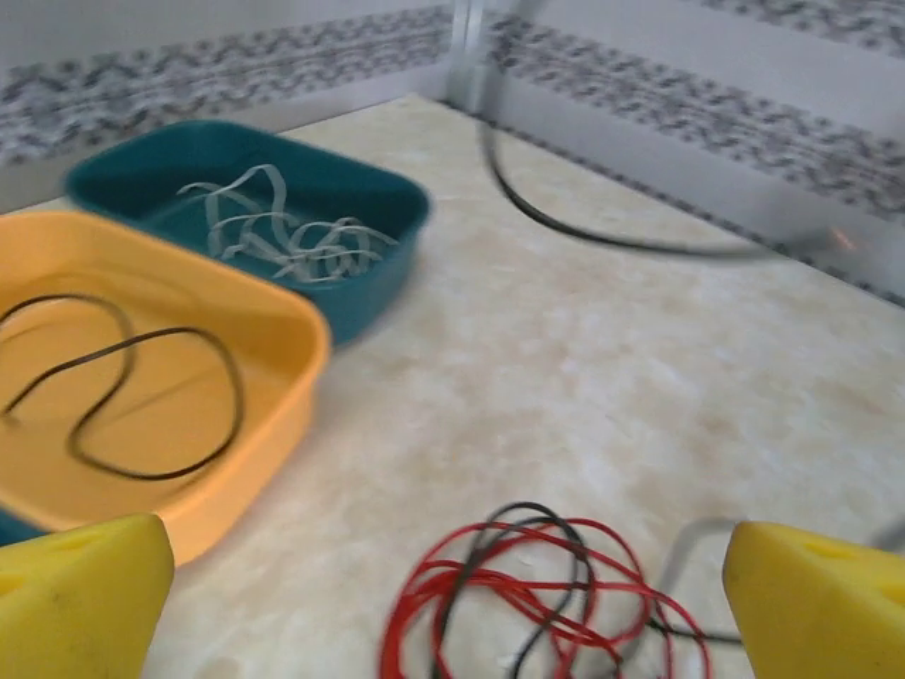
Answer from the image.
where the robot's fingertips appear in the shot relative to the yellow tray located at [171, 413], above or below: below
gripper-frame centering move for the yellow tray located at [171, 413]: left by 16.1 centimetres / down by 10.7 centimetres
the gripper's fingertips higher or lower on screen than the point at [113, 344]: lower
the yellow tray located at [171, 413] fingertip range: 28.1 centimetres
